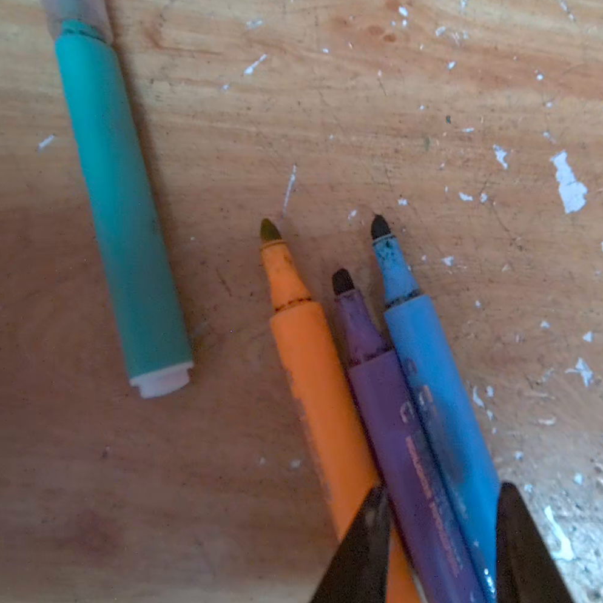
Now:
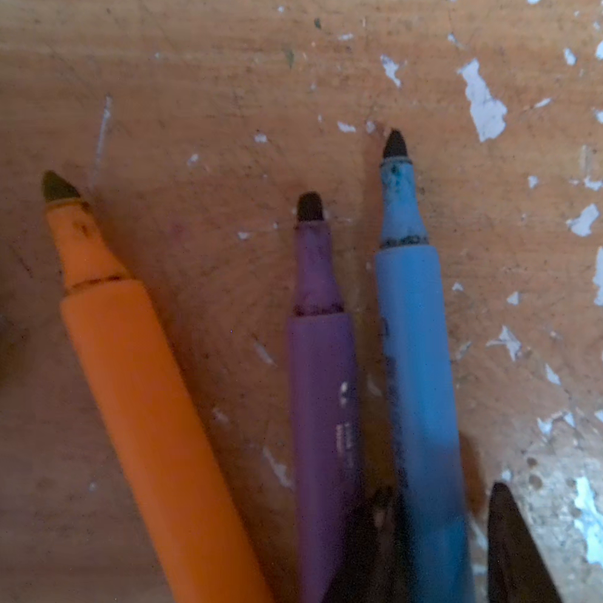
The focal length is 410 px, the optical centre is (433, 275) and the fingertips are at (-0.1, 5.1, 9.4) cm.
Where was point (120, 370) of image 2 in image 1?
[307, 369]
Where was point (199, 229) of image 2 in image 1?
[354, 267]
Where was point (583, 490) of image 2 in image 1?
out of view
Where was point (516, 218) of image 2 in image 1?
[591, 273]
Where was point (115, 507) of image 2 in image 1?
[278, 478]
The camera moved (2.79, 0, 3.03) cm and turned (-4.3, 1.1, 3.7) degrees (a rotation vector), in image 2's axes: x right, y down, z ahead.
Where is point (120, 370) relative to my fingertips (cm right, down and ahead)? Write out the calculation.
In image 1: (307, 369)
Lens distortion: small
Without the rotation = (307, 369) rotated by (4.3, -1.1, -3.7) degrees = (306, 346)
Shift in x = 306 - 120 = 186 px
Pixels from centre = 306 - 433 = -127 px
Depth = (focal length * move right - pixels from centre * move ahead) / shift = (410 * 2.79 - (-127) * 3.03) / 186 = (1143.9 - (-384.81)) / 186 = 1528.71 / 186 = 8.2 cm
Right of the camera = (x - centre x) * depth / focal length = (120 - 433) * 8.2 / 410 = -6.3 cm
Down from the camera = (y - centre y) * depth / focal length = (370 - 275) * 8.2 / 410 = 1.9 cm
Offset = (right, down, depth) - fingertips = (-6.3, 1.9, 8.2) - (-0.1, 5.1, 9.4) = (-6.2, -3.2, -1.2) cm
Would closing now pinch that exact spot? no
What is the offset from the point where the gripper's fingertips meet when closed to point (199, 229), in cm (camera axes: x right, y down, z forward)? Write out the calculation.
In image 1: (354, 267)
Lens distortion: small
Without the rotation = (354, 267) rotated by (4.3, -1.1, -3.7) degrees = (344, 241)
Shift in x = 344 - 199 = 145 px
Pixels from centre = 344 - 433 = -89 px
Depth = (focal length * move right - pixels from centre * move ahead) / shift = (410 * 2.79 - (-89) * 3.03) / 145 = (1143.9 - (-269.67)) / 145 = 1413.57 / 145 = 9.7 cm
Right of the camera = (x - centre x) * depth / focal length = (199 - 433) * 9.7 / 410 = -5.5 cm
Down from the camera = (y - centre y) * depth / focal length = (229 - 275) * 9.7 / 410 = -1.1 cm
Offset = (right, down, depth) - fingertips = (-5.5, -1.1, 9.7) - (-0.1, 5.1, 9.4) = (-5.4, -6.2, 0.3) cm
Would closing now pinch that exact spot? no
